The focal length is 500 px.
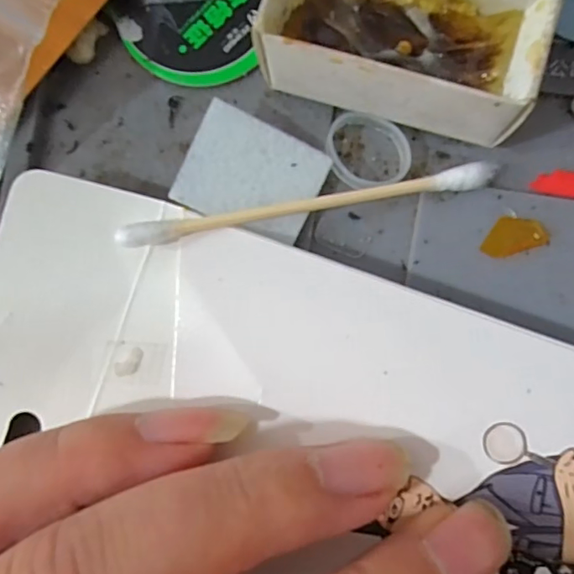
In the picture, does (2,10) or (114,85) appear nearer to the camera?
(2,10)

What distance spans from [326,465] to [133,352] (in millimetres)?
43

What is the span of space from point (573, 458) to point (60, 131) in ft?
0.397

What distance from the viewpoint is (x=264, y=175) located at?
0.321 feet

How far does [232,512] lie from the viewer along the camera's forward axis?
73 mm

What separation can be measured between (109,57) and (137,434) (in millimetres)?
78

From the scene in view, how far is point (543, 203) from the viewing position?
0.323 feet

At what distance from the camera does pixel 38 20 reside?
0.086 metres

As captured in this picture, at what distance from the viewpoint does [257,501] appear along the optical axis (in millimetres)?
75

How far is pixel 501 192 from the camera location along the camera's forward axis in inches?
3.89

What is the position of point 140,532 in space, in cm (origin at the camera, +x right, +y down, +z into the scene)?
(-2.0, 3.4, 6.9)

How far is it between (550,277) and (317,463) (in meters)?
0.058

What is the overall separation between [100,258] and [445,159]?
0.237 ft

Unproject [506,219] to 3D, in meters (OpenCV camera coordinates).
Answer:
(0.043, -0.013, 0.098)

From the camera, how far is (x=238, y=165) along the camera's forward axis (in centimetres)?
9.7

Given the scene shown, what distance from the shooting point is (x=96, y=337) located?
9.9 centimetres

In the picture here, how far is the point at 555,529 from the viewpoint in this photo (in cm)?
9.1

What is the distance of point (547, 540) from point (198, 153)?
97mm

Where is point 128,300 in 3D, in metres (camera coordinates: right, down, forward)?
(-0.031, 0.003, 0.099)
